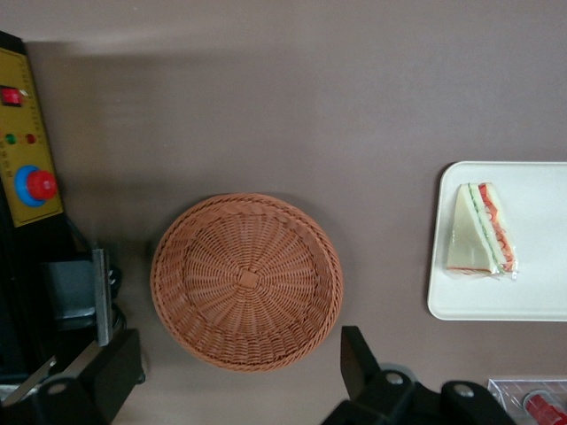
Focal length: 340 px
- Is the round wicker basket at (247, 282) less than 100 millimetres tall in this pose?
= yes
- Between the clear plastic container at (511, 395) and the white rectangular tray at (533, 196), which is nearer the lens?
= white rectangular tray
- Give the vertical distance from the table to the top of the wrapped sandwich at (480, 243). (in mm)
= 37
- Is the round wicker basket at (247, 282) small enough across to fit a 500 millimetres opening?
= yes
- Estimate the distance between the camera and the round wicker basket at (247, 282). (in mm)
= 564
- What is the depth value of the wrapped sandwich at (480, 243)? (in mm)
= 533
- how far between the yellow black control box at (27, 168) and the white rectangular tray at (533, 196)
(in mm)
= 748
